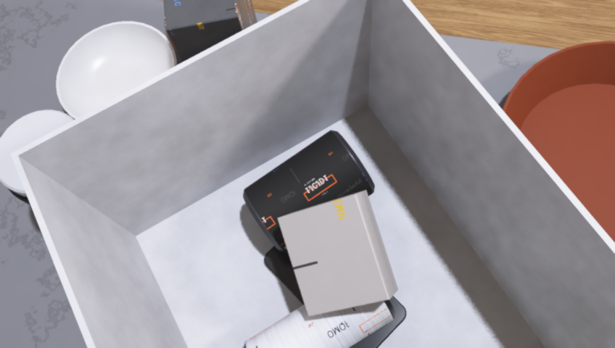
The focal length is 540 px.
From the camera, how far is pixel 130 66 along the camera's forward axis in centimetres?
65.6

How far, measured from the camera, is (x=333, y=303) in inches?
17.39

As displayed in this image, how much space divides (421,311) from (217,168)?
0.246 meters

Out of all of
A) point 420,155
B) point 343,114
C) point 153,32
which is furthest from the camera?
point 153,32

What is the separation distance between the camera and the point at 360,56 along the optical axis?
0.514 meters

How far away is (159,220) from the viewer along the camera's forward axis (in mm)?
575

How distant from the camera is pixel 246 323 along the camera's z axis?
0.534 metres

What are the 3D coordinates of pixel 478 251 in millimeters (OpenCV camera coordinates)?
(168, 76, 533)

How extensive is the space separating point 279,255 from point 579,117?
1.161ft

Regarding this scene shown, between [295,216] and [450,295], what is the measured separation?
18.9cm

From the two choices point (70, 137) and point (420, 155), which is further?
point (420, 155)

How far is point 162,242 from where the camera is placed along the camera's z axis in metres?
0.572

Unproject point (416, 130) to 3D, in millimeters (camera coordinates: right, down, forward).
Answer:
(103, -41, 513)

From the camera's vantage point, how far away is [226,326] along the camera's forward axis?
53.5 cm

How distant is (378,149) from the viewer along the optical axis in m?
0.590

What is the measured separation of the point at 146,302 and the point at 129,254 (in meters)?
0.058

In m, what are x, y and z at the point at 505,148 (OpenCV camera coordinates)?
(0.136, -0.017, 0.372)

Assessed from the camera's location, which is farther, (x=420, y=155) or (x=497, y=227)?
(x=420, y=155)

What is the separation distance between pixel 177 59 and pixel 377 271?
0.383 m

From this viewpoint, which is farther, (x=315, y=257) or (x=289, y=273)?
(x=289, y=273)

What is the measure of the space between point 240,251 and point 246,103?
167mm

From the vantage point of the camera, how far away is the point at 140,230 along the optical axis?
1.877ft

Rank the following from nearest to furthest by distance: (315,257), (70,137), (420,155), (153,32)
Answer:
(70,137) < (315,257) < (420,155) < (153,32)
